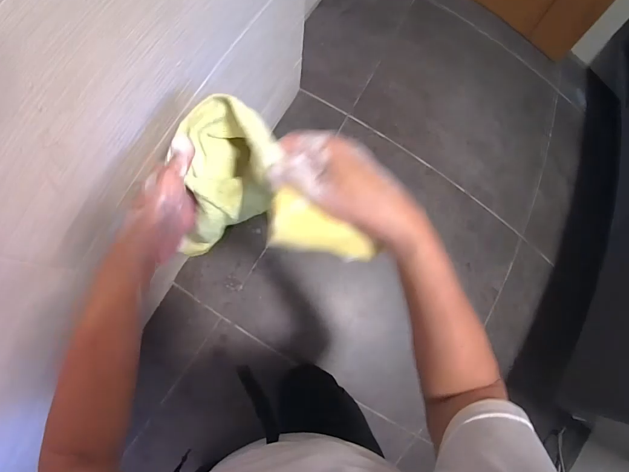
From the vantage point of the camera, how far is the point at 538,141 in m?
1.029

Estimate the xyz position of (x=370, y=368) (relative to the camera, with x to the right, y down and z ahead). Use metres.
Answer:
(0.154, 0.328, 0.901)

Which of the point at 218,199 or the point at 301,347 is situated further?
the point at 301,347

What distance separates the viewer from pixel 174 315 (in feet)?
2.774

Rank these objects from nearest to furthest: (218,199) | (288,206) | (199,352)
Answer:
(288,206) < (218,199) < (199,352)

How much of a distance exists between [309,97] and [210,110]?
66.7cm

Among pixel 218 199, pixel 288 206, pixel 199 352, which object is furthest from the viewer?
pixel 199 352

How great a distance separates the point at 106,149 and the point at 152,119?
7.9cm

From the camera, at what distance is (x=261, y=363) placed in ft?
2.709

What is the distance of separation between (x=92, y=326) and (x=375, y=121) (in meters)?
0.846

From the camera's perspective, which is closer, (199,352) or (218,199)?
(218,199)

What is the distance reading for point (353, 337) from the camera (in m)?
0.895

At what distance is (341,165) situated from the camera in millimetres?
275

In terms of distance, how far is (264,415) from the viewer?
472 mm

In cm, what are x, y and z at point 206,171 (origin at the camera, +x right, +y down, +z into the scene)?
(-10.3, -6.2, 34.5)

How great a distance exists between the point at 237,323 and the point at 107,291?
61.8cm

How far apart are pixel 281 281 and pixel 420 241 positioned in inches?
25.17

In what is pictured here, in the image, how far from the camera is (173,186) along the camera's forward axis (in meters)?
0.299

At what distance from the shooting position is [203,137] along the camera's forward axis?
33.9 cm

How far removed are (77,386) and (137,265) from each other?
4.70 inches

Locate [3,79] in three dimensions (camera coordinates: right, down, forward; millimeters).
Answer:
(-196, -107, 164)

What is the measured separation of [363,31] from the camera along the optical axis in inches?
40.18
